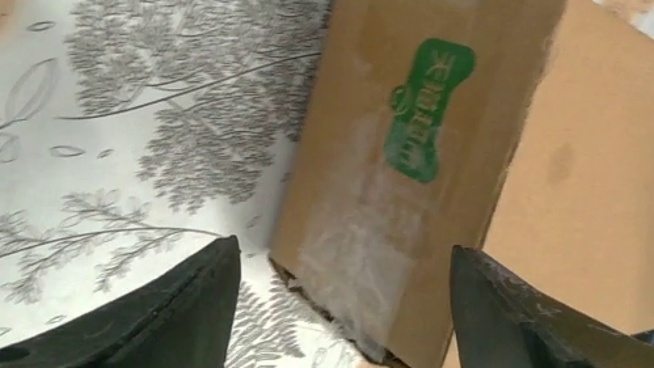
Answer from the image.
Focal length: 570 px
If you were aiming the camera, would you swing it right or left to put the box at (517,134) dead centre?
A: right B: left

A

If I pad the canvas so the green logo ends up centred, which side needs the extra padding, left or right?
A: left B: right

B

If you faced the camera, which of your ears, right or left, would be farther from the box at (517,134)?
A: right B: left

A

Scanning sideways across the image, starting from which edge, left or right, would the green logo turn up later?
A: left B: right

A

